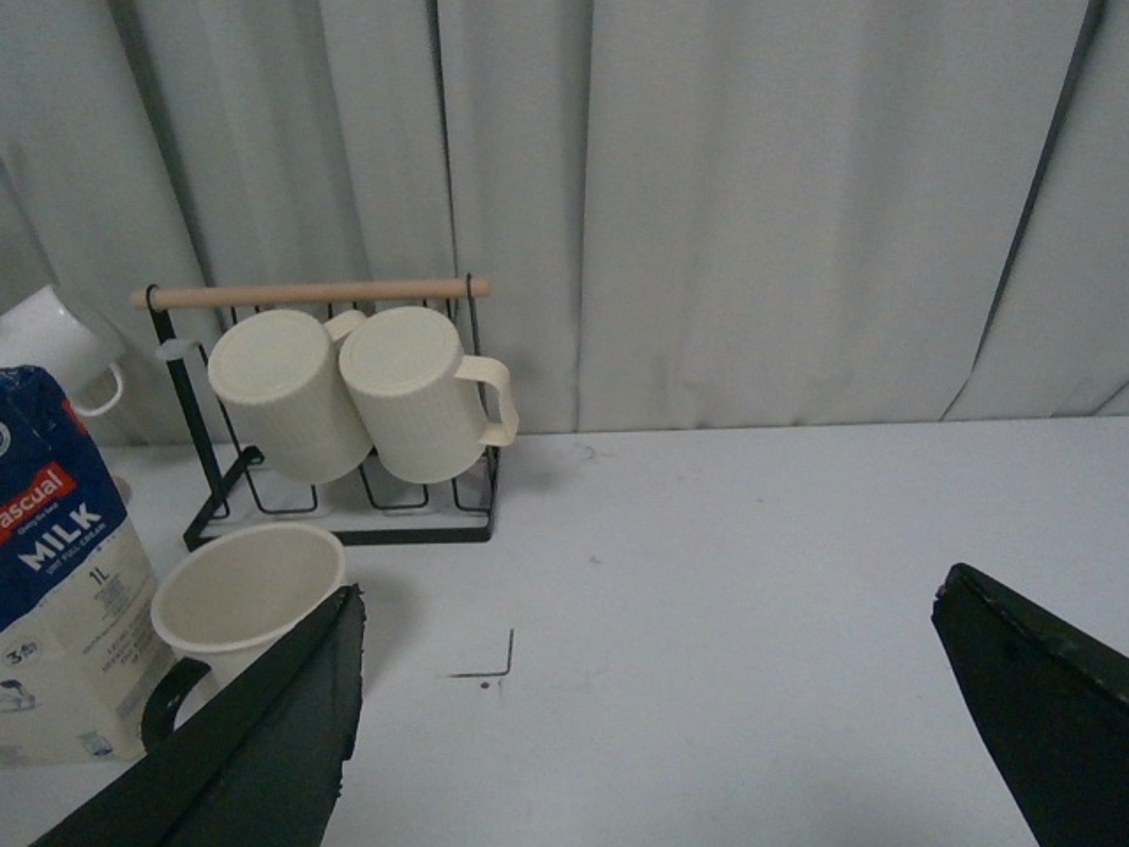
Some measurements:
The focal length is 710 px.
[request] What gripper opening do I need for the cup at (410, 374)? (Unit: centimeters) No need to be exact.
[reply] Approx. 9 cm.
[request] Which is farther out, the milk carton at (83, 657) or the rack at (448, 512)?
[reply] The rack.
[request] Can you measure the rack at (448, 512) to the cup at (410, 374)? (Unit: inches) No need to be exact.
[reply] Approx. 6 in.
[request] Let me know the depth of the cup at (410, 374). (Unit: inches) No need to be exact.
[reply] Approx. 16 in.
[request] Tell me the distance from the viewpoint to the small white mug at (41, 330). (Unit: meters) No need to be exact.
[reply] Approx. 0.46 m.
